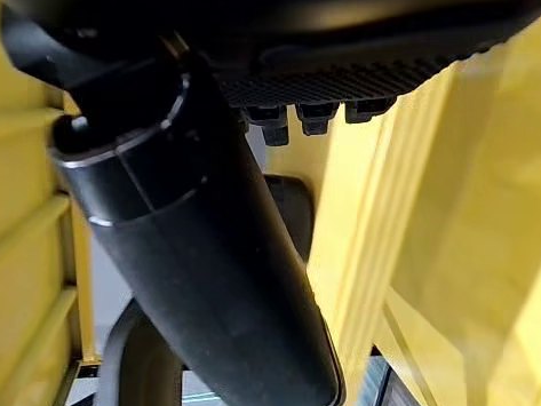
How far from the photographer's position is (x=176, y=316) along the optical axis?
0.239 ft

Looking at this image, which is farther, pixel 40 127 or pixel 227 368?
pixel 40 127

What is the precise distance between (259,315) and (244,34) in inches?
2.17

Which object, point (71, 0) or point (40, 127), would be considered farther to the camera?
point (40, 127)

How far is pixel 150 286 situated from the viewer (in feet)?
0.233

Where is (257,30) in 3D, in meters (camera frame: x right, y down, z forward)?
(-0.002, -0.030, 0.063)

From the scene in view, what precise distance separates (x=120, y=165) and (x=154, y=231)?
14mm

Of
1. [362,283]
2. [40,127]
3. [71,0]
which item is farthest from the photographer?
[40,127]

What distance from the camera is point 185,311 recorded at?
0.072 meters

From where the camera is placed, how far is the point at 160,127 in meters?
0.060

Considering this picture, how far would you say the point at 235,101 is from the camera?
0.289 feet

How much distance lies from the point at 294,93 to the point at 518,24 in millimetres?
45

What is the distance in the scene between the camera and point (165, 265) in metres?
0.069

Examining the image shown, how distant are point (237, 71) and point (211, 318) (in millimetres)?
51

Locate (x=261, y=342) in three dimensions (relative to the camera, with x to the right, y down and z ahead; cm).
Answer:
(-0.2, 3.1, 7.5)

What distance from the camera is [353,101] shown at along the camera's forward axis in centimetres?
9.5

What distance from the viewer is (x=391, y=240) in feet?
0.857

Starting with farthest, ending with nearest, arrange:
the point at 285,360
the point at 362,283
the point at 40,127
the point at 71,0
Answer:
the point at 40,127, the point at 362,283, the point at 285,360, the point at 71,0

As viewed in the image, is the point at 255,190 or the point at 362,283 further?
the point at 362,283

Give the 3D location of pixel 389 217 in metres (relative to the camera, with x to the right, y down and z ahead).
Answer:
(0.090, 0.011, 0.257)

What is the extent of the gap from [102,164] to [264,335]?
0.048 metres

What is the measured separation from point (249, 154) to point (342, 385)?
7.6 centimetres

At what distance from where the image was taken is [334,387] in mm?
94
